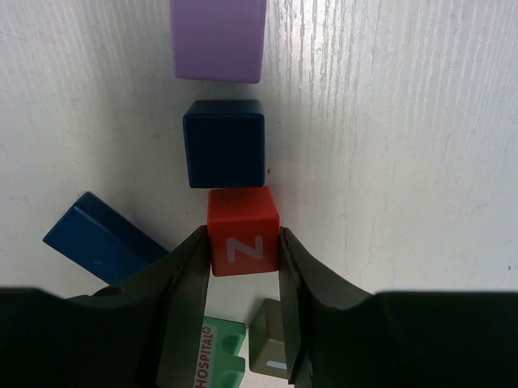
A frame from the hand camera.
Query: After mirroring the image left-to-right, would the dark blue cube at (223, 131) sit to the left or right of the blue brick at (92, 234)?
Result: left
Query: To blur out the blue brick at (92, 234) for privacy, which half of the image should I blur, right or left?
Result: left
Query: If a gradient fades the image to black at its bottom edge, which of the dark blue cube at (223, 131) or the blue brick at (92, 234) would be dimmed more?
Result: the blue brick
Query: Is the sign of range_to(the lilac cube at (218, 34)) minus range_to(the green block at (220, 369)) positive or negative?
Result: negative
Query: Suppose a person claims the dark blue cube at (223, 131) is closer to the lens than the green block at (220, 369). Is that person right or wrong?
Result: right
